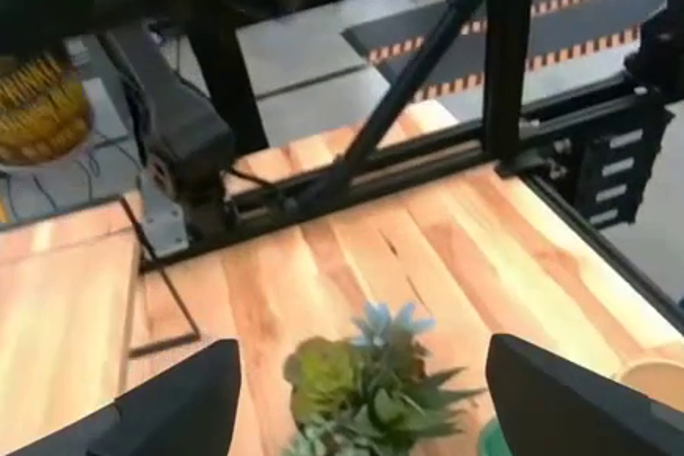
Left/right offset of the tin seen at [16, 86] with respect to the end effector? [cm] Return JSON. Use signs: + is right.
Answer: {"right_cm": -12.6}
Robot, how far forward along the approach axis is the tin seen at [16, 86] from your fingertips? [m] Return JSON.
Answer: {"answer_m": 0.103}
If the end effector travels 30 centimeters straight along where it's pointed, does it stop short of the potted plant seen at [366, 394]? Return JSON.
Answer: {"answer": false}
